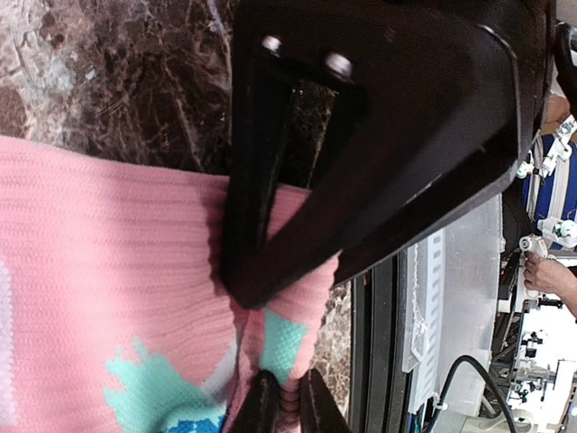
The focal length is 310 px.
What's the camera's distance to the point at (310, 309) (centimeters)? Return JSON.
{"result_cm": 8.1}

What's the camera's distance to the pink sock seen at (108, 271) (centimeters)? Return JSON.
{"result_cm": 6.0}

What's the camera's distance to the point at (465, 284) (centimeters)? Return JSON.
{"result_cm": 27.9}

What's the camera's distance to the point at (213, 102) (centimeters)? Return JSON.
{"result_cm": 9.0}

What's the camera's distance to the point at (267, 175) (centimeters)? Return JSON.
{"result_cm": 7.8}

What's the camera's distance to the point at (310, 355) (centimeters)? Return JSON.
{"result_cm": 8.4}

